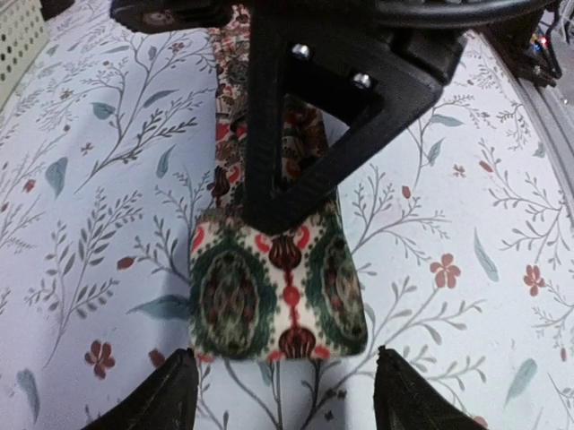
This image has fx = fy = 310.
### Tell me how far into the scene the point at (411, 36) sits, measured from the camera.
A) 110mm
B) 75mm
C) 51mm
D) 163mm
B) 75mm

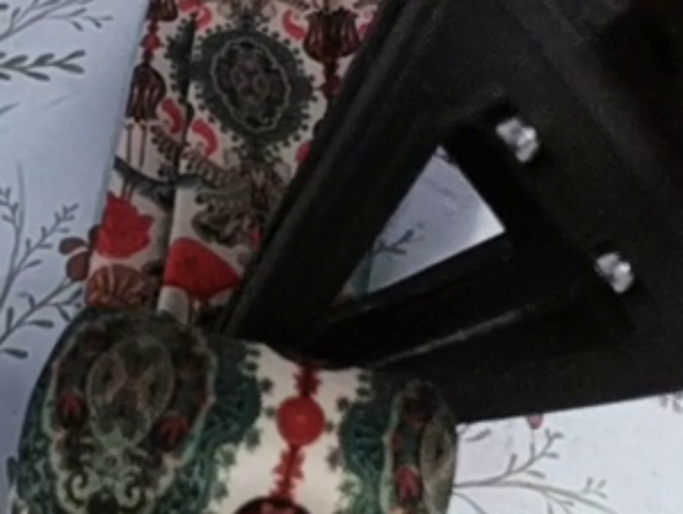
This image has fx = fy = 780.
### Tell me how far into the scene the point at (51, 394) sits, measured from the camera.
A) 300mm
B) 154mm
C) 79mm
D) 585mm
C) 79mm

